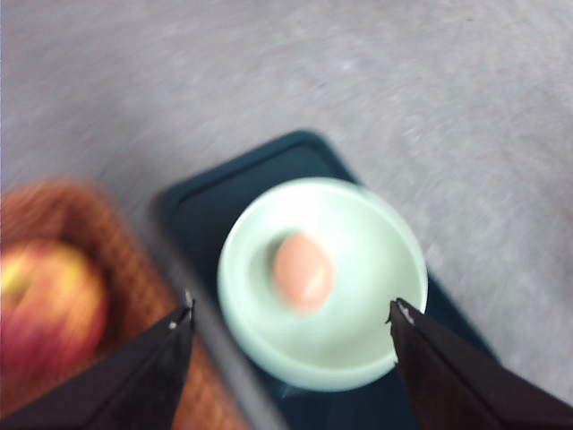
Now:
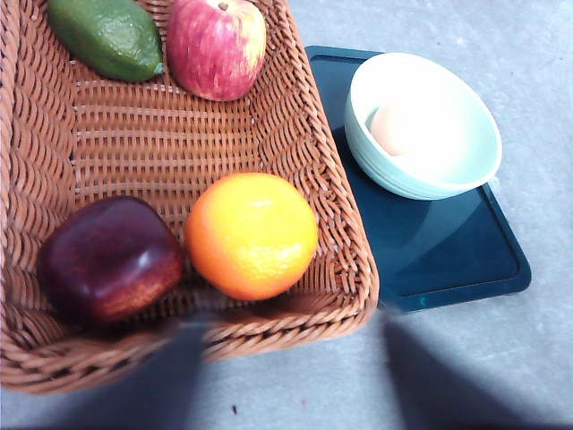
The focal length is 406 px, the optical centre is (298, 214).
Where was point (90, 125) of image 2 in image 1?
out of view
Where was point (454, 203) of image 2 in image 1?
hidden
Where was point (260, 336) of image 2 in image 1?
out of view
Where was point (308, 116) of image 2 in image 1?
hidden
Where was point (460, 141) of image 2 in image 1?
[377, 248]
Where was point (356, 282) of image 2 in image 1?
out of view
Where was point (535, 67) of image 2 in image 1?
[444, 51]
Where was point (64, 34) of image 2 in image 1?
out of view
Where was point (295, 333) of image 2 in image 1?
out of view
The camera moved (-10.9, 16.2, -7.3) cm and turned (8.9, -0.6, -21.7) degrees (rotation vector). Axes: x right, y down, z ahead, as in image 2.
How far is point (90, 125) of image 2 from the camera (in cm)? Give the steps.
Same point in image 1: out of view, so can't triangulate
Depth by eye ≈ 28.1 cm
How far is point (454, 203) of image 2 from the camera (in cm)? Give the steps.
Same point in image 1: hidden, so can't triangulate
Depth by eye ≈ 37.6 cm
